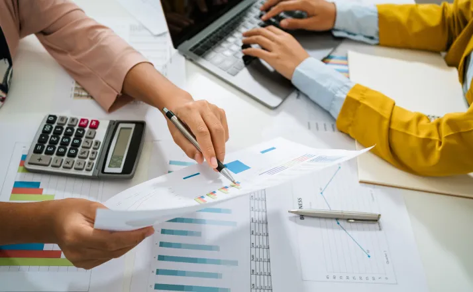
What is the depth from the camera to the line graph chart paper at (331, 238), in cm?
60.3
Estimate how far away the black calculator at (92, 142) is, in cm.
63.4
